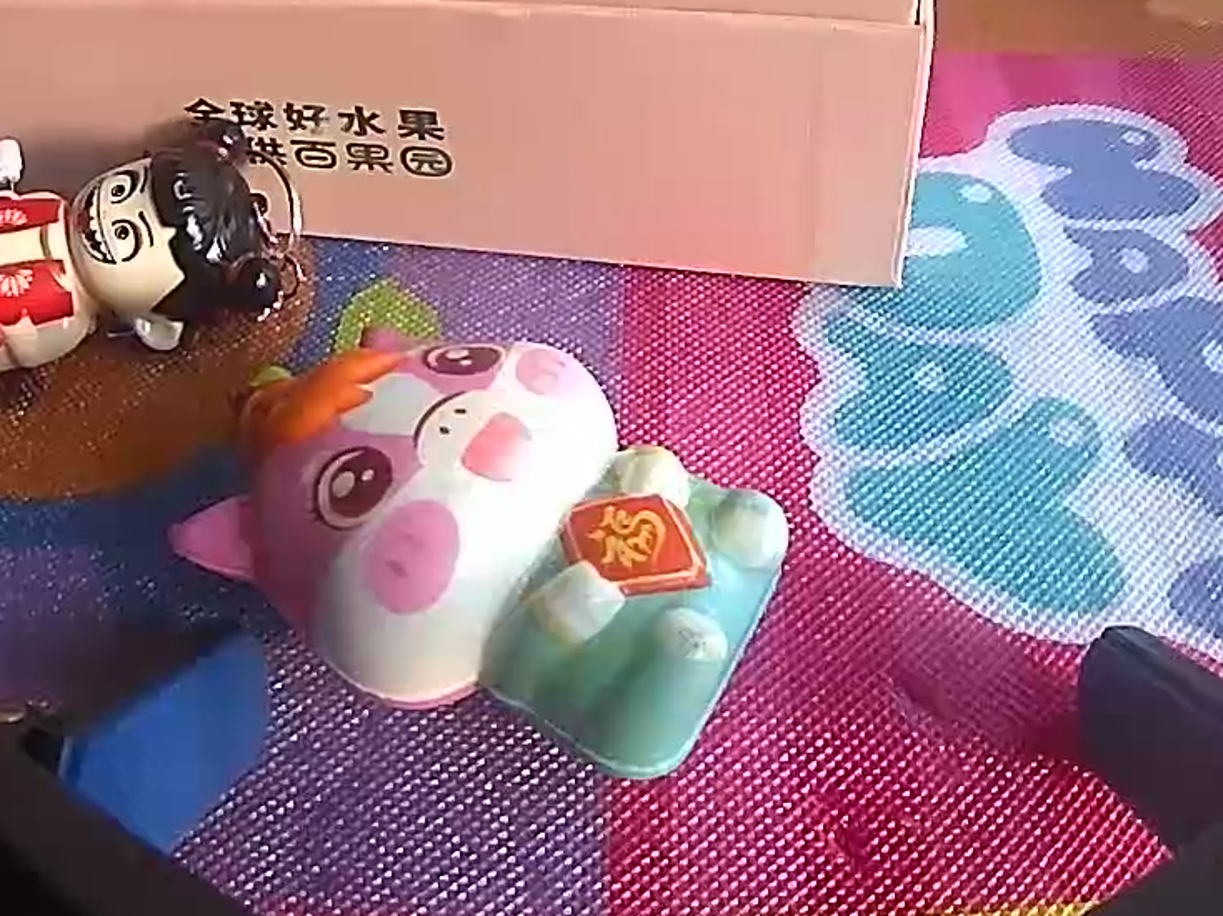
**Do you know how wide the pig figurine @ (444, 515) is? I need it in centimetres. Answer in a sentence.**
It measures about 4.3 cm.

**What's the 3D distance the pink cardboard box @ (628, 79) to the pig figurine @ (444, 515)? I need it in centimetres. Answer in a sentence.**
That's roughly 8.2 cm.

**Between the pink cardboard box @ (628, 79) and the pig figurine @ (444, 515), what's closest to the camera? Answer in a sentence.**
Pretty sure it's the pig figurine.

